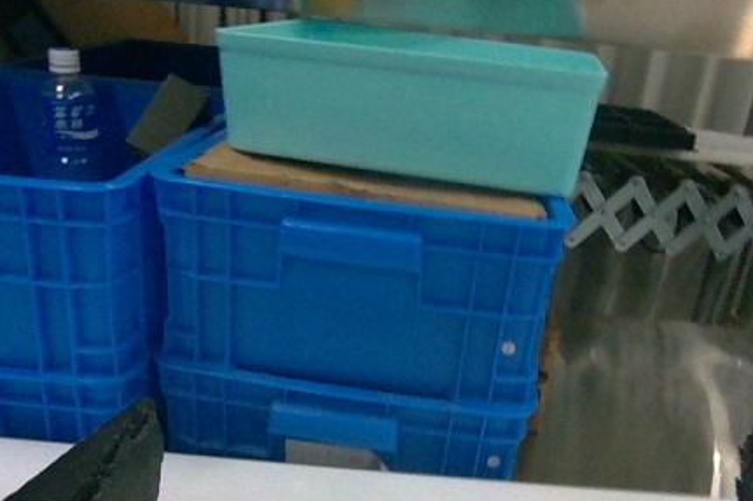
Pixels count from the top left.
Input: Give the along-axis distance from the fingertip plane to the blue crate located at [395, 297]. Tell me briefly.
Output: That'd be 0.376 m.
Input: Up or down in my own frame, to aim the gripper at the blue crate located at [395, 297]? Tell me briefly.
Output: You'd move down.
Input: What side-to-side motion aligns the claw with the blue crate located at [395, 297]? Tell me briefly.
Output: I'd say 0.008 m to the left.
